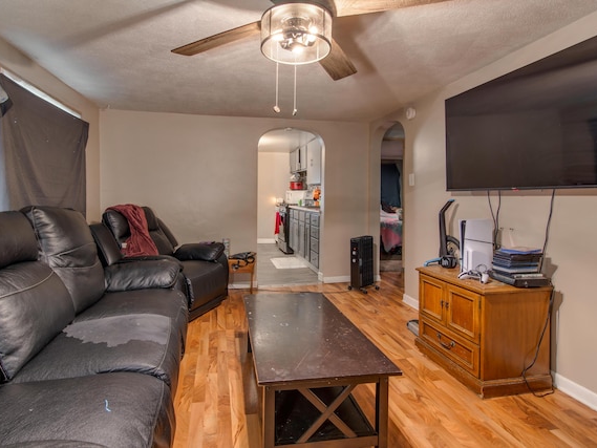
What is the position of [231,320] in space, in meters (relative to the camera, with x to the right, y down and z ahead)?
(-0.63, 0.91, 3.47)

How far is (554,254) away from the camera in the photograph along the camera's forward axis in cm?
223

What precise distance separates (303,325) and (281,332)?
149 millimetres

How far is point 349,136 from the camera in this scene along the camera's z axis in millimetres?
5005

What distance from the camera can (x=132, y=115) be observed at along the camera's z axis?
4.42 meters

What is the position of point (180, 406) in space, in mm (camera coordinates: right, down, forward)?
(-638, 993, 1998)

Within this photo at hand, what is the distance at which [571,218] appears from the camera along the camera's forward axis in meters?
2.12

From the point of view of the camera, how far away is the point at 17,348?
4.68 ft

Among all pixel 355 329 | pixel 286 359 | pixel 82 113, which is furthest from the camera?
pixel 82 113

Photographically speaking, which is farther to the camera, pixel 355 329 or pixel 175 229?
pixel 175 229

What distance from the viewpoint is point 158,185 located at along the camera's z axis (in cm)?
454

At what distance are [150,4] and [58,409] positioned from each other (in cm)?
198

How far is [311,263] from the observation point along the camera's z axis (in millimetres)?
5910

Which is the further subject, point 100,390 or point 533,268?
point 533,268

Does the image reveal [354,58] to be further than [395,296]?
No

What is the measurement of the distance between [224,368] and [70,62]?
2.61 meters

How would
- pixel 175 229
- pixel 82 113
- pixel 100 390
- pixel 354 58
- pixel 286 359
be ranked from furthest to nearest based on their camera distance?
pixel 175 229
pixel 82 113
pixel 354 58
pixel 286 359
pixel 100 390

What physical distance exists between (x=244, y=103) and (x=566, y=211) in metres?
3.14

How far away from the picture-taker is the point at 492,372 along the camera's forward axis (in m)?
2.13

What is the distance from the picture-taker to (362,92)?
3.56 m

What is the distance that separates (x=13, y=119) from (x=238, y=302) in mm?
2576

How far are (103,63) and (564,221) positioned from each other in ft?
11.4

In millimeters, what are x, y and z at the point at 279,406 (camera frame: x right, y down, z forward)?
(-87, 853, 1702)
